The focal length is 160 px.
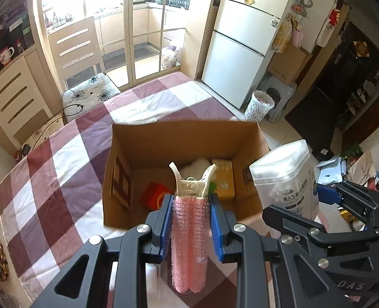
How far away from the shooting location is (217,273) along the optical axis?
0.846 ft

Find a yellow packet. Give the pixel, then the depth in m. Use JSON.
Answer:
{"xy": [223, 178], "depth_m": 0.318}

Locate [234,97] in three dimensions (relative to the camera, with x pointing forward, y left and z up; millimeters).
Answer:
(1501, -455, 572)

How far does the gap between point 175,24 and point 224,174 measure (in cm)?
187.6

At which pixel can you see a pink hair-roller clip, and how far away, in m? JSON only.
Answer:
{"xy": [188, 243], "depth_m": 0.097}

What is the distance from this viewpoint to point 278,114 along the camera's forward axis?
1.497 m

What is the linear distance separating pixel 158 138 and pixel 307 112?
250.3cm

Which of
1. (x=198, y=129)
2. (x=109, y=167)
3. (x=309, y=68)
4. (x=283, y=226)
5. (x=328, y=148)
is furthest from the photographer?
(x=309, y=68)

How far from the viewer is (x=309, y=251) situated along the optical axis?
60 millimetres

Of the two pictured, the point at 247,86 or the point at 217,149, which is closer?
the point at 217,149

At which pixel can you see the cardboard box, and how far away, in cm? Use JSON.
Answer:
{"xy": [185, 144], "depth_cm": 27.4}

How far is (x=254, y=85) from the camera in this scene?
1358 mm

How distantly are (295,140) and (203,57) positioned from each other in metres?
1.373

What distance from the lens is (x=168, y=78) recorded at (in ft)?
1.728

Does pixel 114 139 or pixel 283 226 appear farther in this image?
pixel 114 139

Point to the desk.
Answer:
(52, 170)

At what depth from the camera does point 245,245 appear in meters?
0.064

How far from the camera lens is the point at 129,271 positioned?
0.156 feet

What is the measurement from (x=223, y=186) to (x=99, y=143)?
316mm

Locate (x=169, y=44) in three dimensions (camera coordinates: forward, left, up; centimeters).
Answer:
(167.7, 25.6, 140.0)

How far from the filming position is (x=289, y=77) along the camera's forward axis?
1.139 m
